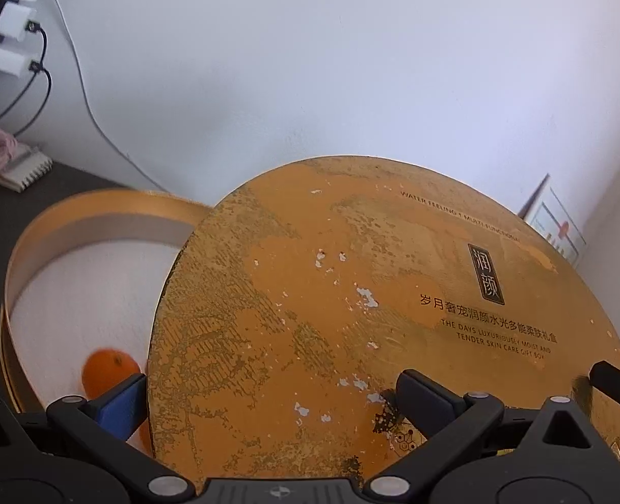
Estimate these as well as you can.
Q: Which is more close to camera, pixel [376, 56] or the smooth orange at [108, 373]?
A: the smooth orange at [108, 373]
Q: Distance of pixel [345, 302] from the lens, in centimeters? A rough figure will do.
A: 16cm
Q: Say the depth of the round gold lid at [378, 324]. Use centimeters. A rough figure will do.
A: 16cm
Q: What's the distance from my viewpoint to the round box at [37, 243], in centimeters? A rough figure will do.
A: 26cm
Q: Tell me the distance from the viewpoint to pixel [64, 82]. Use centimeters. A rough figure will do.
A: 43cm
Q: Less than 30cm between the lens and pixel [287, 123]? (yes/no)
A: no
